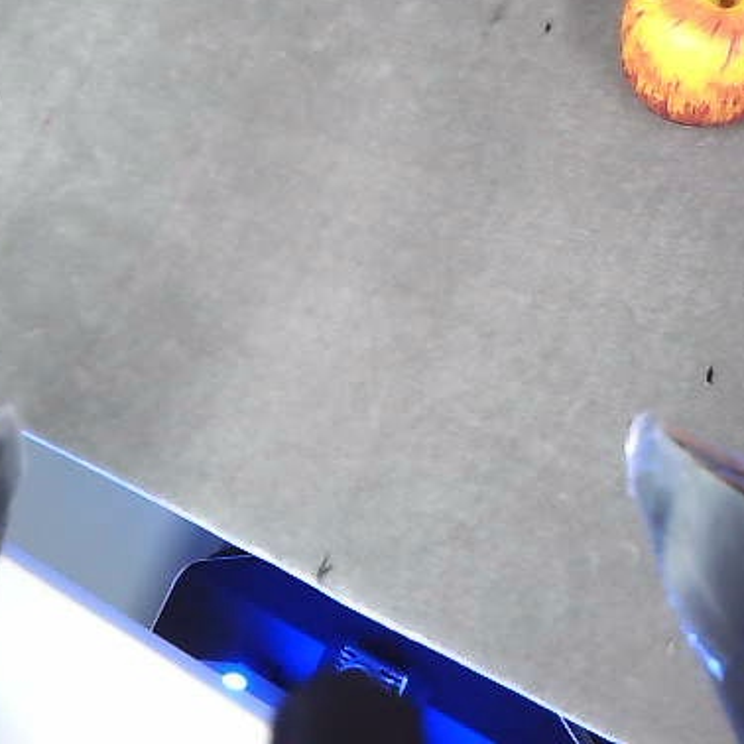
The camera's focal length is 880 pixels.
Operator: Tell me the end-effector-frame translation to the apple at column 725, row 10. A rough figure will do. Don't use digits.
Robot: Five inches to the right / two inches up / eight inches forward
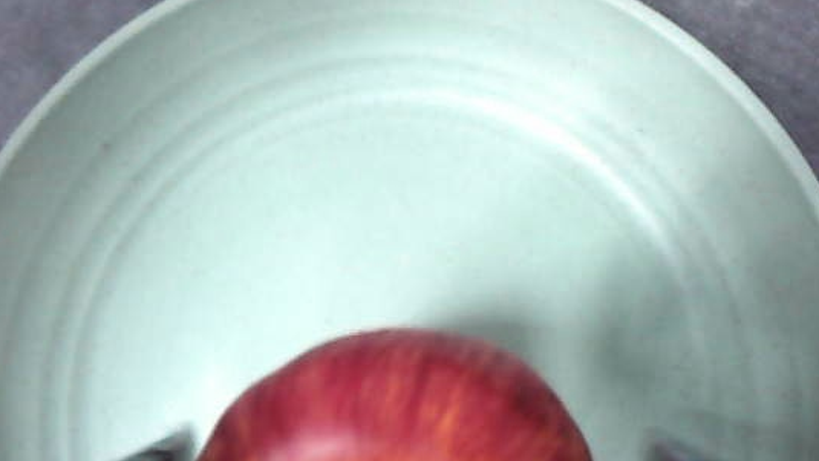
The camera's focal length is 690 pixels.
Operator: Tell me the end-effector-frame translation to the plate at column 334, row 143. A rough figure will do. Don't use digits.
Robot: One inch to the left / two inches up / two inches forward
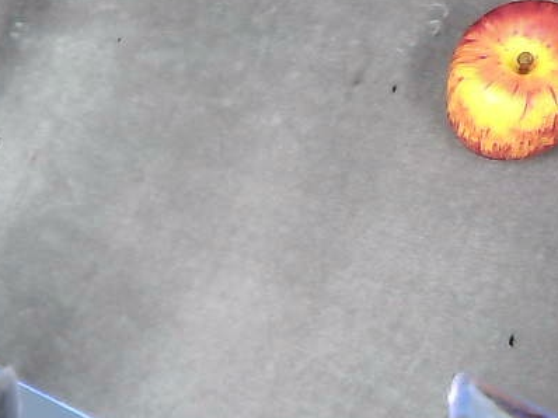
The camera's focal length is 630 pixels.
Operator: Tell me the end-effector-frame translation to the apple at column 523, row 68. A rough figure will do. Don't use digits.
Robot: Five inches to the right / two inches up / eight inches forward
